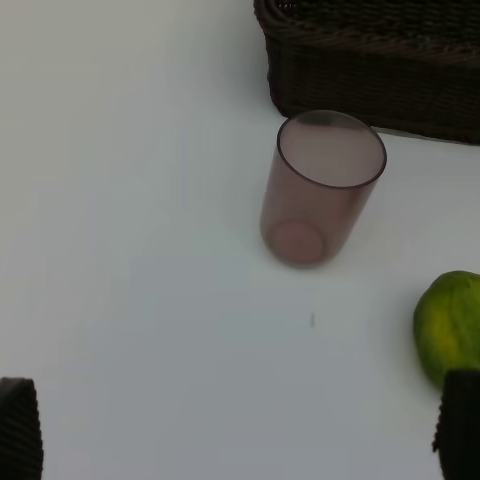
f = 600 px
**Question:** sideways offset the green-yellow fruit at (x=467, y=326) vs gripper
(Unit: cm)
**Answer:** 14 centimetres right

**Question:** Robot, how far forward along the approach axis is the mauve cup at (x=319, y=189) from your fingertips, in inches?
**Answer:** About 9 inches

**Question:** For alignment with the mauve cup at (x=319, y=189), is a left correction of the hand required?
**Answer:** No

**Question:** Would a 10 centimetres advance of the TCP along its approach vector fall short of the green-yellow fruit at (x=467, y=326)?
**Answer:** Yes

